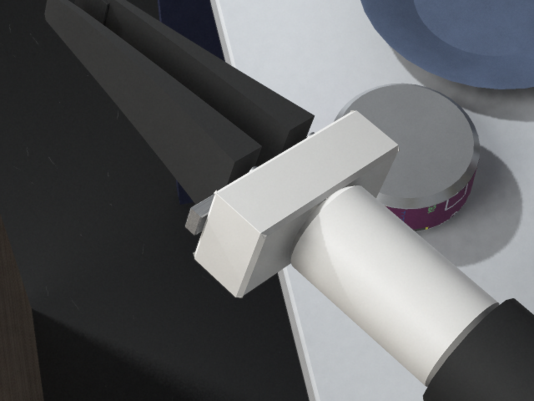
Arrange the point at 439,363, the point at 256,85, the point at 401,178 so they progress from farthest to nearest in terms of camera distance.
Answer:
1. the point at 401,178
2. the point at 256,85
3. the point at 439,363

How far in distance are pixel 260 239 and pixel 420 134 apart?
0.285 meters

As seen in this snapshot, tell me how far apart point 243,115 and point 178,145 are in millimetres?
30

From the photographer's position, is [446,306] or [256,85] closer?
[446,306]

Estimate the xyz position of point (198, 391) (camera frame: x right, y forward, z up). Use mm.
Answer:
(-76, 1448, -211)

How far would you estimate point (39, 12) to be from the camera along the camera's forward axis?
1.729 meters

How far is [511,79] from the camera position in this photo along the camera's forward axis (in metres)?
0.781

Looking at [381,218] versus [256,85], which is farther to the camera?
[256,85]

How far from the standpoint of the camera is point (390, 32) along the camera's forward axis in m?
0.799

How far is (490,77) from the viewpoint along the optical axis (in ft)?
2.570

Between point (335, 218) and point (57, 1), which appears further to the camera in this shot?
point (57, 1)

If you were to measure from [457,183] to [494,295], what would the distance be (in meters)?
0.065

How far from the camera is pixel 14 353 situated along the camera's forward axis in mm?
1208

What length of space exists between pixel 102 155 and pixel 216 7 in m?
0.794

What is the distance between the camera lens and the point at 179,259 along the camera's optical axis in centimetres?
153.5

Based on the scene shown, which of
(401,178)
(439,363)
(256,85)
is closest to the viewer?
(439,363)

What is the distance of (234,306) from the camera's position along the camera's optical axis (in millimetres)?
1503

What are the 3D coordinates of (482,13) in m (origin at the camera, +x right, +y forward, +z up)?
(0.136, 0.824, 0.117)

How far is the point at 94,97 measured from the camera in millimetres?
1657

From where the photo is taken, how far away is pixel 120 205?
5.161 feet

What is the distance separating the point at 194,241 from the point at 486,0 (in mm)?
772

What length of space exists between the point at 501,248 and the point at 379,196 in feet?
0.262

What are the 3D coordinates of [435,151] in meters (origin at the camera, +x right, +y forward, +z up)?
(0.094, 0.732, 0.027)
